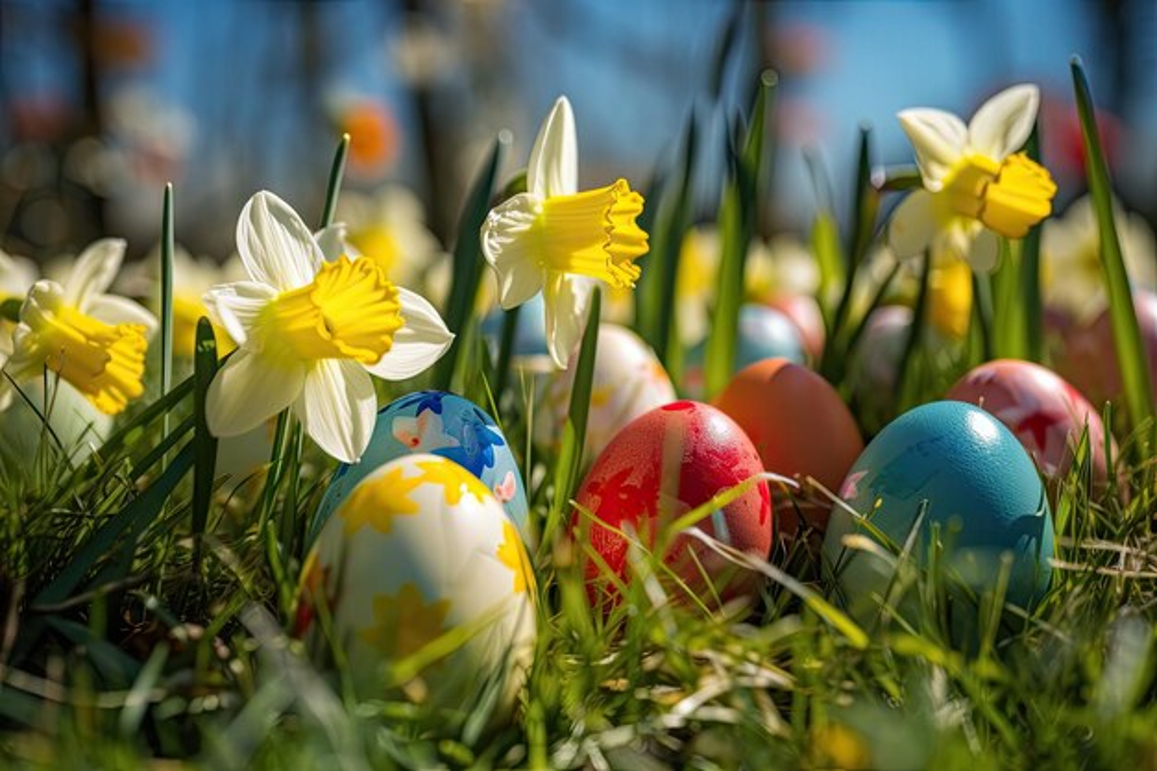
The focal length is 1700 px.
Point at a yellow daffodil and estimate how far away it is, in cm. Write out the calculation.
Location: (562, 235)
Endpoints: (559, 367), (566, 100)
Size in pixels = √((566 − 559)² + (367 − 100)²) = 267 px
True size ≈ 5.9 cm
Distance = focal length × true size / size in pixels = 1700 × 5.9 / 267 = 37.6 cm
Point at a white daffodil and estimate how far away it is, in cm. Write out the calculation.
Location: (313, 333)
Endpoints: (239, 220), (372, 429)
Size in pixels = √((372 − 239)² + (429 − 220)²) = 248 px
True size ≈ 5.0 cm
Distance = focal length × true size / size in pixels = 1700 × 5.0 / 248 = 34.3 cm
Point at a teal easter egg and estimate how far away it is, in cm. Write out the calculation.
Location: (954, 503)
Endpoints: (832, 514), (1047, 503)
Size in pixels = √((1047 − 832)² + (514 − 503)²) = 215 px
True size ≈ 4.5 cm
Distance = focal length × true size / size in pixels = 1700 × 4.5 / 215 = 35.6 cm
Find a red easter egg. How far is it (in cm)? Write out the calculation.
Location: (673, 489)
Endpoints: (577, 494), (769, 496)
Size in pixels = √((769 − 577)² + (496 − 494)²) = 192 px
True size ≈ 4.2 cm
Distance = focal length × true size / size in pixels = 1700 × 4.2 / 192 = 37.2 cm
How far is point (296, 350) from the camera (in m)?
0.339
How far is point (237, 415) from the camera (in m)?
0.336
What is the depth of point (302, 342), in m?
0.338
